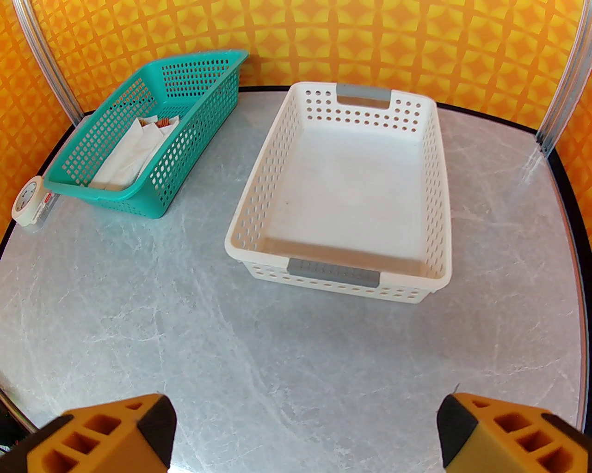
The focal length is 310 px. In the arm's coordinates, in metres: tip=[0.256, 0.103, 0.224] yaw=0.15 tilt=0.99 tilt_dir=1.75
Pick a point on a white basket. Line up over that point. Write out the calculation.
White basket: pixel (344, 207)
Spot straight below the gripper: (317, 412)
Offset right in the picture: about 0.041 m
Offset up in the picture: about 0.242 m
Picture right, in the arm's axes = (cos(yaw), sin(yaw)) = (cos(0.15), sin(0.15)) = (0.989, 0.149)
Picture up, in the arm's axes = (-sin(yaw), cos(yaw)) = (-0.149, 0.989)
Move = offset right * picture right + offset up * picture up = 0.041 * (0.989, 0.149) + 0.242 * (-0.149, 0.989) = (0.004, 0.245) m
Goal = tip + move = (0.256, 0.103) + (0.004, 0.245) = (0.260, 0.348) m
Length of the move = sqrt(0.004^2 + 0.245^2) = 0.245 m
Lined up to begin with (within 0.02 m)? 0.245 >= 0.02, so no
